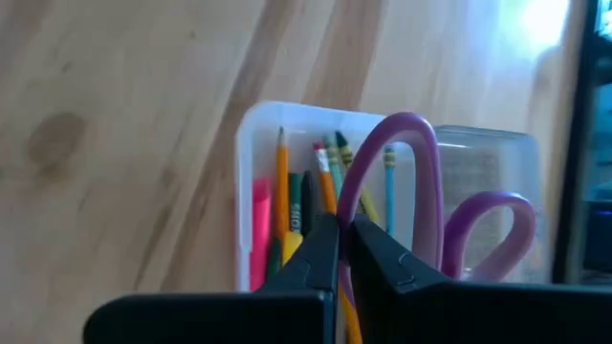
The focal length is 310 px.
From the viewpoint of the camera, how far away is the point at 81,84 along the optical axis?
0.476ft

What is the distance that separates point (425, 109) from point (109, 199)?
0.239 m

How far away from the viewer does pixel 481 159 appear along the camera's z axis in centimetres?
28.9

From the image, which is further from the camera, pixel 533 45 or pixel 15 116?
pixel 533 45

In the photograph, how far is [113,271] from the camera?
0.490ft

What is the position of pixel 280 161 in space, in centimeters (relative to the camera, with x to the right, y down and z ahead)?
(-1.9, -0.7, 18.9)

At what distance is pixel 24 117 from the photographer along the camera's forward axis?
0.135 m

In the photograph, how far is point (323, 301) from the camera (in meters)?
0.037

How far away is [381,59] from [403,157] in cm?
7.9

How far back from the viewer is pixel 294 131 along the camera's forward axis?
0.200 m

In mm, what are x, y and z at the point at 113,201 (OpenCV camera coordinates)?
(-97, 14, 150)

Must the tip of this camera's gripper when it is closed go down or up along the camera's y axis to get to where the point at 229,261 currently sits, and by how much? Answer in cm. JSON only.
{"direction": "down", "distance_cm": 3.2}

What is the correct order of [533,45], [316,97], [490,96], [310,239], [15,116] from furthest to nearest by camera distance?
1. [533,45]
2. [490,96]
3. [316,97]
4. [15,116]
5. [310,239]

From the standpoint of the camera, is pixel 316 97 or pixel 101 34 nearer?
pixel 101 34

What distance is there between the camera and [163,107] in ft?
0.535

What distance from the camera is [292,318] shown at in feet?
0.117

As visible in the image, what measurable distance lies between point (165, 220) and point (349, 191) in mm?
110

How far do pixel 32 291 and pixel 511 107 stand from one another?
16.43 inches

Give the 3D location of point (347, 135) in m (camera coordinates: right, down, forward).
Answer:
(0.025, -0.027, 0.217)

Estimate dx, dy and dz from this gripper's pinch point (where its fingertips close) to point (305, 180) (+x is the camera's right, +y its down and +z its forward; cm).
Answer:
(-1.5, -1.4, 8.6)

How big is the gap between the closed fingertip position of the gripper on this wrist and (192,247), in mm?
99

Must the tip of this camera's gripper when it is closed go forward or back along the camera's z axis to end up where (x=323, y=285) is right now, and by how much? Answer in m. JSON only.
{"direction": "back", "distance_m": 0.049}

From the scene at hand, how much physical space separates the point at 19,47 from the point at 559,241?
1.678 ft

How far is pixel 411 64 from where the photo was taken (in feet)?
0.858

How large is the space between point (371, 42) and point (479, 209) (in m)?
0.163

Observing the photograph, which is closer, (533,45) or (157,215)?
(157,215)

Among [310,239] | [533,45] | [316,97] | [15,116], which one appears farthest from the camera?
[533,45]
